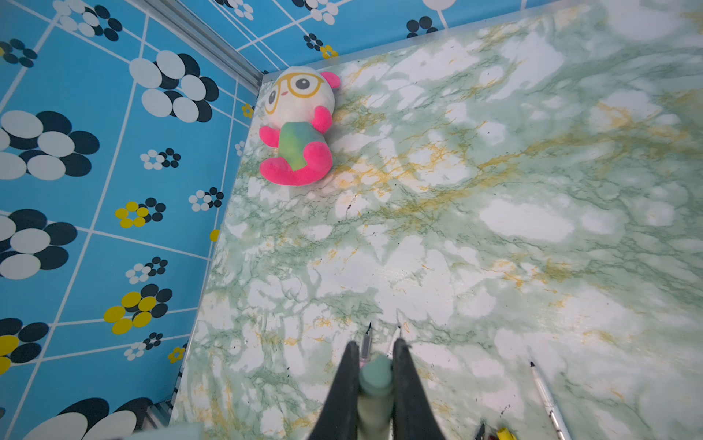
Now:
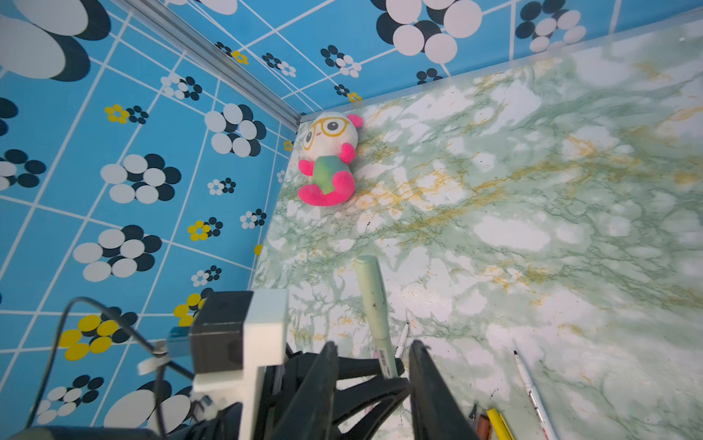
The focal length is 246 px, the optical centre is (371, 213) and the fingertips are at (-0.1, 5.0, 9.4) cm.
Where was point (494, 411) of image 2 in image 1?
[506, 432]
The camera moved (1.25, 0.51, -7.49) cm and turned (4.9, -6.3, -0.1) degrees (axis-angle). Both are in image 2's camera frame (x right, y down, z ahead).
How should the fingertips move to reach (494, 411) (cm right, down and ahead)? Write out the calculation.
In image 1: (506, 432)
Lens distortion: small
Corrected for the turn = (506, 432) rotated by (-4.9, 6.3, 0.1) degrees = (558, 493)
Disparity in y = 493 - 411 = 82 px
Pixels from centre = 493 - 213 = 280 px
Depth = (focal length × move down - pixels from centre × move ahead) / disparity = (246 × 0.51 - 280 × (-7.49)) / 82 = (125.46 - (-2097.2)) / 82 = 2222.66 / 82 = 27.1 cm
Right of the camera ≈ 13.5 cm
Down from the camera ≈ 20.5 cm
From the fingertips = (right, down, depth) - fingertips = (13.5, 20.5, 27.1) - (-0.1, 5.0, 9.4) = (13.6, 15.5, 17.7) cm
Between the fingers? no
